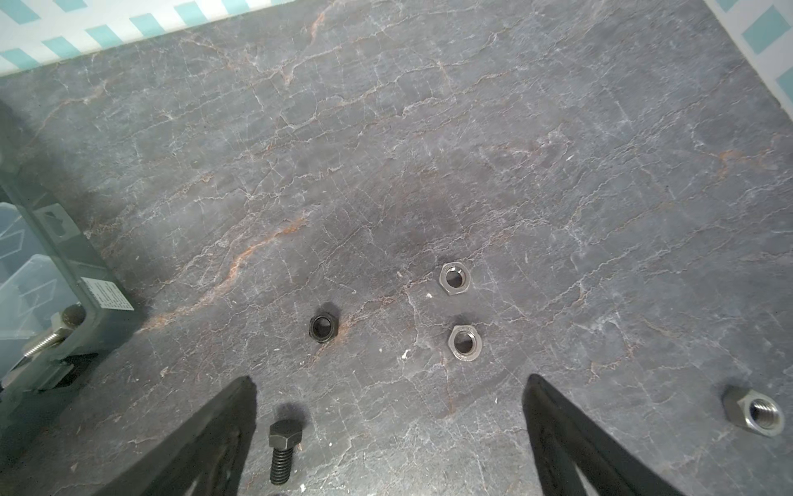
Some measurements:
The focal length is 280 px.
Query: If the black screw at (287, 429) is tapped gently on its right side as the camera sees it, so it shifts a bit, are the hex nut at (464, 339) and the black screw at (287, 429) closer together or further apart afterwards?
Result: further apart
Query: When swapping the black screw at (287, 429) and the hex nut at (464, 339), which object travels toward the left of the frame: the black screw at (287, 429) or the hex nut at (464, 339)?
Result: the hex nut
